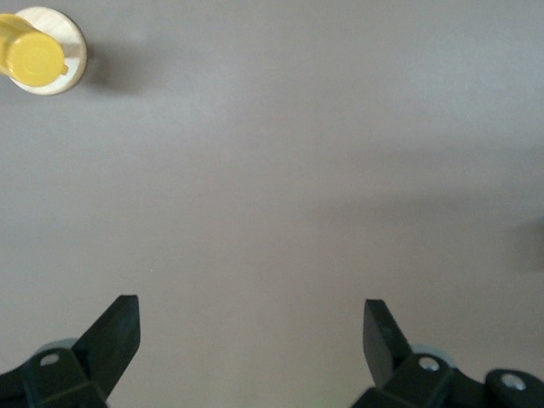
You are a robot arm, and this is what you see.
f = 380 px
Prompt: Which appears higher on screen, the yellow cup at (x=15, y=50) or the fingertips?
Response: the yellow cup at (x=15, y=50)

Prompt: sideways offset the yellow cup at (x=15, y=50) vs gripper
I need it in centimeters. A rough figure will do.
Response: left: 29 centimetres

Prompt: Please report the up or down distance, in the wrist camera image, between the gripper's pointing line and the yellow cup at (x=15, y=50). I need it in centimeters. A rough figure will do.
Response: up: 18 centimetres

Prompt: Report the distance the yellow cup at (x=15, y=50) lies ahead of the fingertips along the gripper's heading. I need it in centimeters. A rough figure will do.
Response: approx. 29 centimetres

